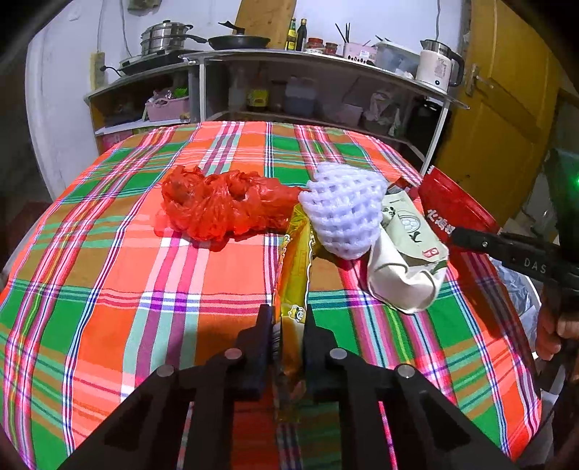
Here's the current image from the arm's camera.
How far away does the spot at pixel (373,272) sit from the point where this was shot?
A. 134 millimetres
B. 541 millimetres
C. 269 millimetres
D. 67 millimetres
A
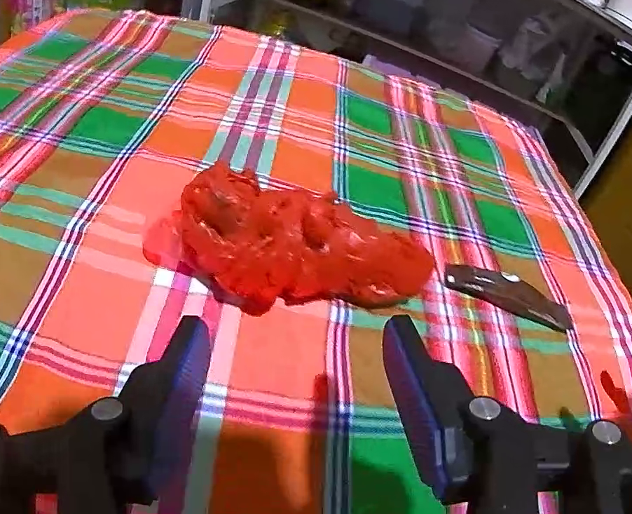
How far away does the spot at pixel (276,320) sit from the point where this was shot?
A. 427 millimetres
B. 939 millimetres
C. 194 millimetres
C
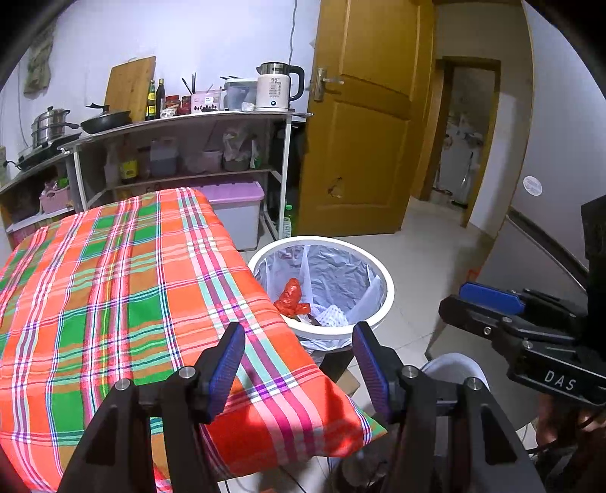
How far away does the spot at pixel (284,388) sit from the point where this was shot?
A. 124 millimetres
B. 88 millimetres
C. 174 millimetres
C
